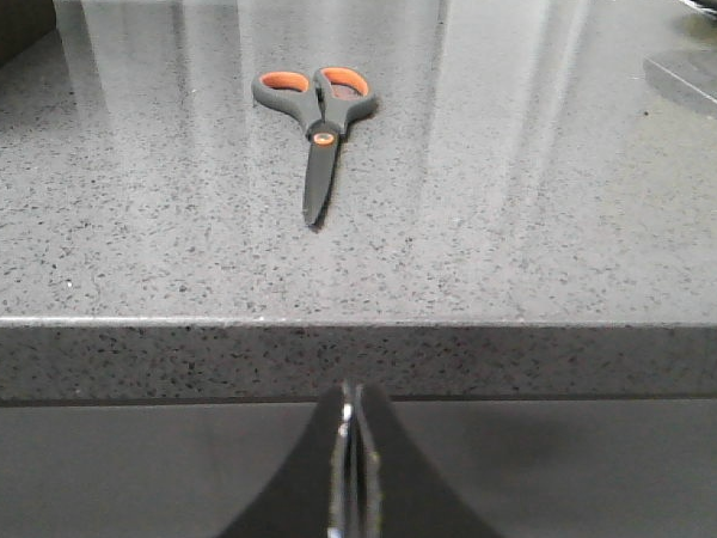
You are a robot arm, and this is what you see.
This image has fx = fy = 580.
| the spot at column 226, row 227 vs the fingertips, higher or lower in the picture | higher |
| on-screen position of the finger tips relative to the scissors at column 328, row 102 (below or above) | below |
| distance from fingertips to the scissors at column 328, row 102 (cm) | 28 |
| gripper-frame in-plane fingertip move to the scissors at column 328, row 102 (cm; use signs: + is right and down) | -1, -4 |
